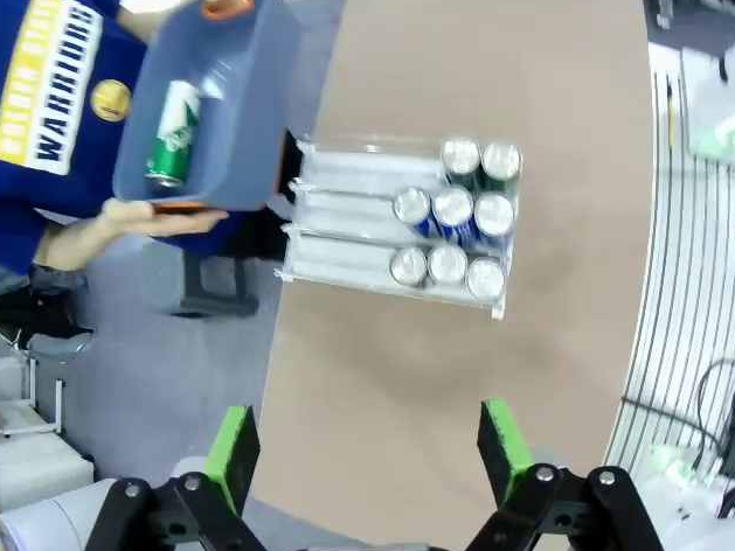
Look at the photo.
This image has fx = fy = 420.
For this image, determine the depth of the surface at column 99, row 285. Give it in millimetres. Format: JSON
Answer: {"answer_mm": 2161}
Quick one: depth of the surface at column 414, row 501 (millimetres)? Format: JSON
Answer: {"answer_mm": 635}
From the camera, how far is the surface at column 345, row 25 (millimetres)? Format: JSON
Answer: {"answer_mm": 735}
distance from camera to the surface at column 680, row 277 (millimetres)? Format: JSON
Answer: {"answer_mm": 648}
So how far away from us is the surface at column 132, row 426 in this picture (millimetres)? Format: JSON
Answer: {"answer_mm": 2023}
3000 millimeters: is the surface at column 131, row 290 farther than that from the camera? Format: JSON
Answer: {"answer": false}
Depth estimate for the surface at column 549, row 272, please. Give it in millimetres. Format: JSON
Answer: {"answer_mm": 604}
